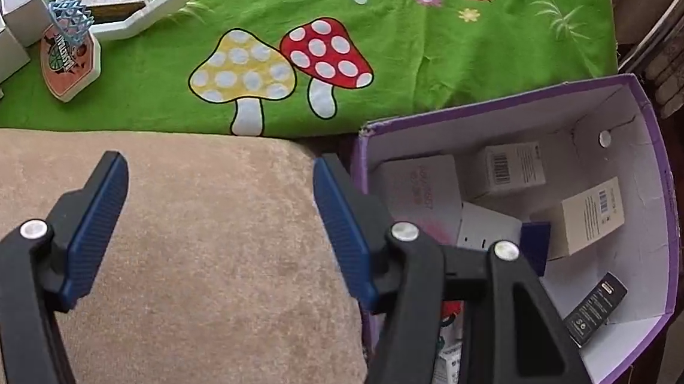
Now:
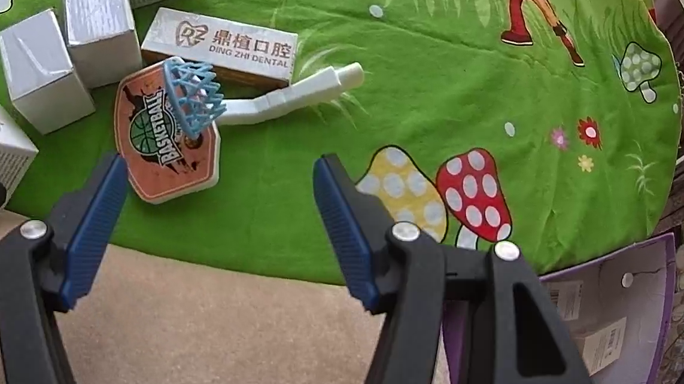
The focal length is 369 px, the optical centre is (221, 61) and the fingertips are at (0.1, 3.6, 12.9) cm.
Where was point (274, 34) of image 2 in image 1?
out of view
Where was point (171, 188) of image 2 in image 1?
[71, 83]
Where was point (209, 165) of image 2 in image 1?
[91, 61]
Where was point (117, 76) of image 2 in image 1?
[40, 32]
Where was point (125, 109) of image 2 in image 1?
[45, 49]
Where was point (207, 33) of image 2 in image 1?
out of view
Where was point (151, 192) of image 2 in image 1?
[61, 91]
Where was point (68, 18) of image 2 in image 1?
[2, 2]
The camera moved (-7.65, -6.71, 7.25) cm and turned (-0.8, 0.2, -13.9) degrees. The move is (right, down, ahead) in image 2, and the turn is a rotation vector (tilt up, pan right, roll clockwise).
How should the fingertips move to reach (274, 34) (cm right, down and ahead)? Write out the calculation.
In image 1: out of view, so can't triangulate
Estimated depth ~ 19.4 cm
Right of the camera = (x - centre x) * depth / focal length = (274 - 221) * 19.4 / 369 = 2.8 cm
Down from the camera = (y - centre y) * depth / focal length = (34 - 61) * 19.4 / 369 = -1.4 cm
From the fingertips = (right, down, depth) - fingertips = (2.8, -1.4, 19.4) - (0.1, 3.6, 12.9) = (2.7, -5.0, 6.5) cm
Between the fingers? no
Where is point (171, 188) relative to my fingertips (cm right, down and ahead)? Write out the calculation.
In image 1: (71, 83)
Lens distortion: small
Without the rotation = (71, 83) rotated by (0.8, -0.2, 13.9) degrees = (69, 41)
Parallax in y = 41 - 188 = -147 px
Pixels from centre = 41 - 61 = -20 px
Depth = (focal length * move down - pixels from centre * move ahead) / parallax = (369 * (-6.71) - (-20) * 7.25) / (-147) = (-2475.99 - (-145)) / (-147) = -2330.99 / (-147) = 15.9 cm
Right of the camera ~ -2.3 cm
Down from the camera ~ 5.7 cm
From the fingertips = (right, down, depth) - fingertips = (-2.3, 5.7, 15.9) - (0.1, 3.6, 12.9) = (-2.4, 2.1, 3.0) cm
Between the fingers? no
